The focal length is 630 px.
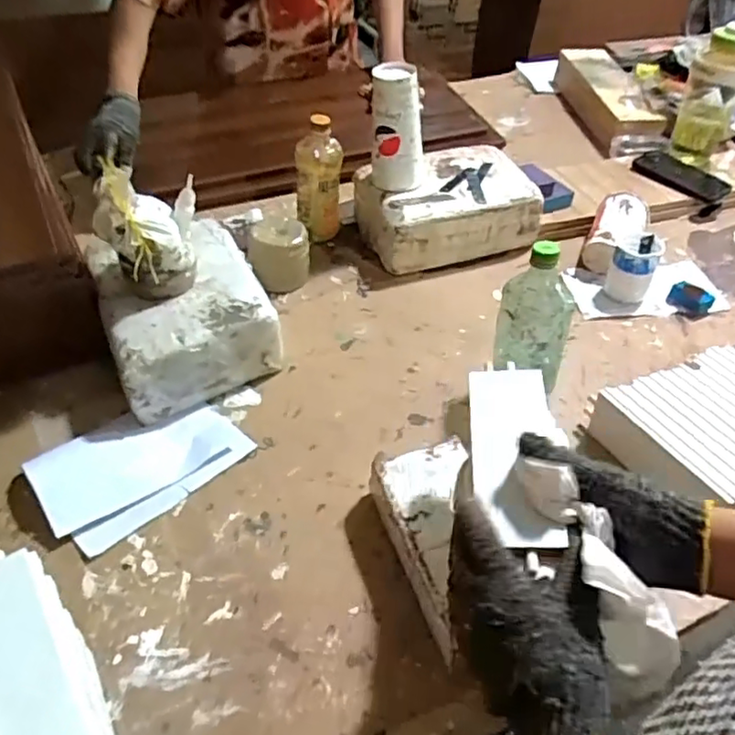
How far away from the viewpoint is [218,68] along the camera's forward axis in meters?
1.446

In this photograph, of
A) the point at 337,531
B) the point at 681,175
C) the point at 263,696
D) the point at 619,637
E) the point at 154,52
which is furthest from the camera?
the point at 154,52

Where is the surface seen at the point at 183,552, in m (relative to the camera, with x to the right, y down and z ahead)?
(-0.186, 0.187, 0.632)

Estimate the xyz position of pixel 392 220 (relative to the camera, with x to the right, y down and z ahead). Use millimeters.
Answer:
(40, -232, 989)

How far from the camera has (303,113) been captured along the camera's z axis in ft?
4.256

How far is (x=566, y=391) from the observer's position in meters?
0.800

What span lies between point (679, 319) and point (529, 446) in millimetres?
601

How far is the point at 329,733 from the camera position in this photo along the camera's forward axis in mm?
508

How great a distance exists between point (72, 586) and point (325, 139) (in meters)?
0.732

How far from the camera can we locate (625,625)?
0.414 m

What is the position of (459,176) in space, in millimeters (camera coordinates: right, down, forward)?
(156, -324, 1065)

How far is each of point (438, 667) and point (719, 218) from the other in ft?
3.390

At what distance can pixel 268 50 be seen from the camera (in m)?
1.456

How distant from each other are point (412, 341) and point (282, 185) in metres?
0.464

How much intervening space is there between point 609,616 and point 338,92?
1.417 m

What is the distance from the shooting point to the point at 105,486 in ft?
2.239

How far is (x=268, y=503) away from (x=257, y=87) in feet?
3.769

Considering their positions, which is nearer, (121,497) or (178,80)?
(121,497)

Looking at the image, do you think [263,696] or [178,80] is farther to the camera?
[178,80]

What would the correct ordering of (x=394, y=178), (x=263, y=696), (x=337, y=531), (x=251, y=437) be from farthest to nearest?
(x=394, y=178)
(x=251, y=437)
(x=337, y=531)
(x=263, y=696)

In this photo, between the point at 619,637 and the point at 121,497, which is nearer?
the point at 619,637

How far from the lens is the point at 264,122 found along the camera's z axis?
129.3cm

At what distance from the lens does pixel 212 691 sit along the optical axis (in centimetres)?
52.9
